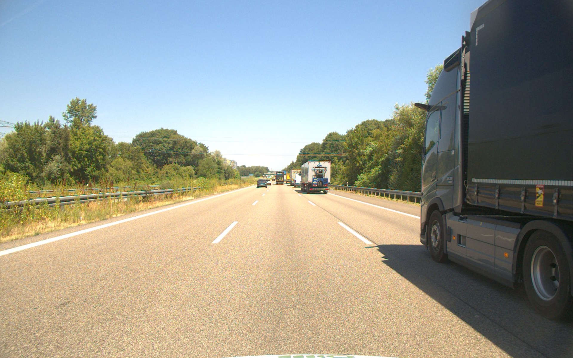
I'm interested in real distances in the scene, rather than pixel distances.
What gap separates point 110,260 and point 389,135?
50.7 meters

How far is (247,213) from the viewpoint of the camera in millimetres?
21778

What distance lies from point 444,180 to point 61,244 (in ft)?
28.1

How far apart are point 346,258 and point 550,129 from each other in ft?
15.8

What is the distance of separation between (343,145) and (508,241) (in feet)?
228

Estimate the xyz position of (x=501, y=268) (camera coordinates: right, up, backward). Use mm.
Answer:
(2897, -1211, -6645)

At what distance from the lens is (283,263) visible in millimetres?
8900

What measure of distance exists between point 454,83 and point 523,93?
2.83m

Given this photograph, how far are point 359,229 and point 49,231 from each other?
9160 millimetres

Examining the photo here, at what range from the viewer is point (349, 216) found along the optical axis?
2029 centimetres

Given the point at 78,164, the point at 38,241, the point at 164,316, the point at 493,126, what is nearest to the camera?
the point at 164,316

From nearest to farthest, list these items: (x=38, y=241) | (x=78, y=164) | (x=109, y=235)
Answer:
(x=38, y=241) → (x=109, y=235) → (x=78, y=164)

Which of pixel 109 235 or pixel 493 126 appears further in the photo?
pixel 109 235

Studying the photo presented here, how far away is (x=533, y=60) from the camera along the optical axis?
5990 mm

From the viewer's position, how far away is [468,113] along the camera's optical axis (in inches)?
319

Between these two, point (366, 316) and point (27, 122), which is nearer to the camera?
point (366, 316)

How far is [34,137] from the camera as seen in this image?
187 feet

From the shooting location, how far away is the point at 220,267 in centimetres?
844

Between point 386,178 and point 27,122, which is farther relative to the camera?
point 27,122

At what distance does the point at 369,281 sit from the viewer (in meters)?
7.44

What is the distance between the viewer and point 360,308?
227 inches

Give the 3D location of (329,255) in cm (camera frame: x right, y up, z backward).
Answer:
(79, -155, -986)

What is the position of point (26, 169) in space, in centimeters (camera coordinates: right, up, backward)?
(-3150, 69, -5726)
